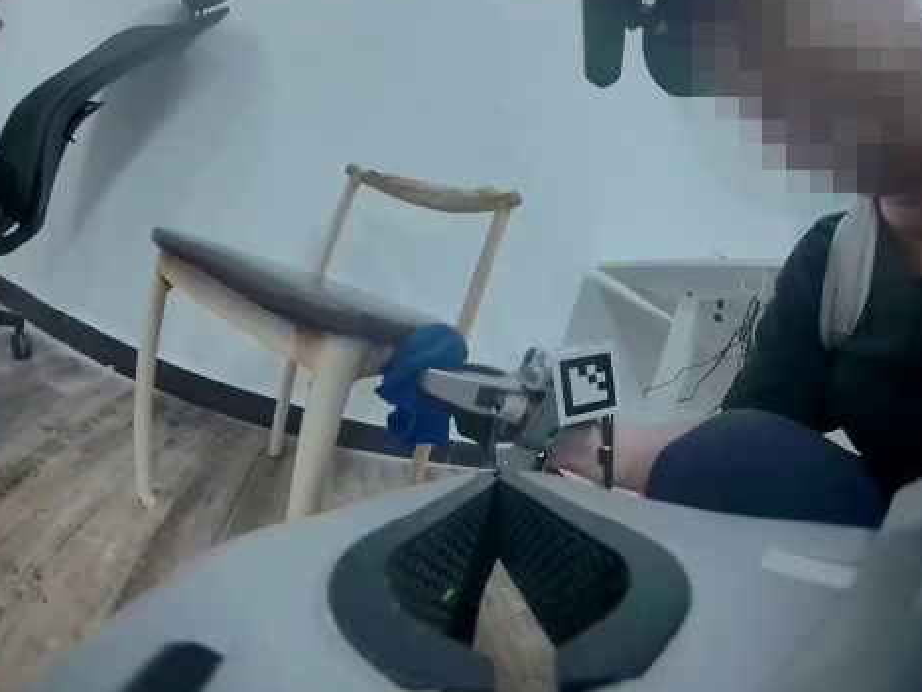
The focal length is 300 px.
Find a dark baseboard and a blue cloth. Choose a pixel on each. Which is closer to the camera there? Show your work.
Dark baseboard: pixel (263, 411), depth ≈ 65.1 cm
Blue cloth: pixel (420, 416), depth ≈ 27.5 cm
Depths: 27.5 < 65.1
Answer: blue cloth
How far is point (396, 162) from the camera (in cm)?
70.9
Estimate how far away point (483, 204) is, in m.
0.539
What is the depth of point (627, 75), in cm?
94.9
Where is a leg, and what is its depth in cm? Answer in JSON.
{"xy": [335, 371], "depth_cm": 20.0}
